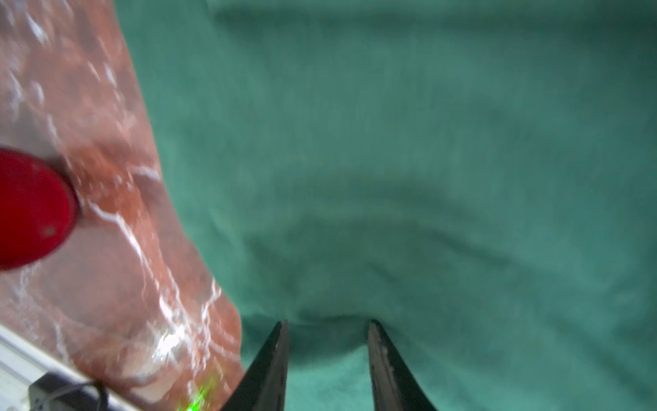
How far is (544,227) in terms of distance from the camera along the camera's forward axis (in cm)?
7.5

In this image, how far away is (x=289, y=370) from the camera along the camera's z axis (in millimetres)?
106

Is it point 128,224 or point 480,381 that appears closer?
point 480,381

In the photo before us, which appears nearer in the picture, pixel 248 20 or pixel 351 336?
pixel 248 20

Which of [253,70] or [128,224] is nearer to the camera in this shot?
[253,70]

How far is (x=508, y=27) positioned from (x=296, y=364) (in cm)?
13.6

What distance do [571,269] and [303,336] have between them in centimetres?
10.1

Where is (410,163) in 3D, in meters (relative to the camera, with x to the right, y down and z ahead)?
(0.028, -0.013, 0.077)

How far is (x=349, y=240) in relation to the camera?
0.289ft

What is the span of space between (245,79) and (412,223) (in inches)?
3.00

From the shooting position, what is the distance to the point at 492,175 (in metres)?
0.07

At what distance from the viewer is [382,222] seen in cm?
8.4

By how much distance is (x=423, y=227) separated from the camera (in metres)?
0.08

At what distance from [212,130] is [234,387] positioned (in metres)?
0.13

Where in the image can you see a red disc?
(31,210)

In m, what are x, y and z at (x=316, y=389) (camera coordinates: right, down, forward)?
(-0.005, 0.082, 0.108)

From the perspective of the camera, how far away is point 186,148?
9.2 centimetres

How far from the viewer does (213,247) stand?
0.10 metres
